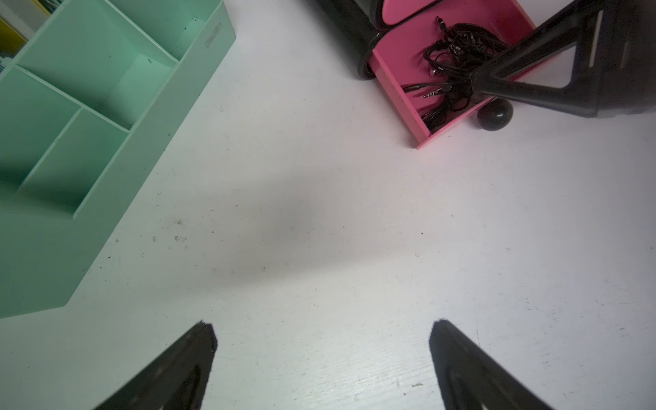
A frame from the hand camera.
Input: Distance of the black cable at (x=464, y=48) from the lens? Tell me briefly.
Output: From the viewpoint of this photo, the black cable at (x=464, y=48) is 25.8 cm away.
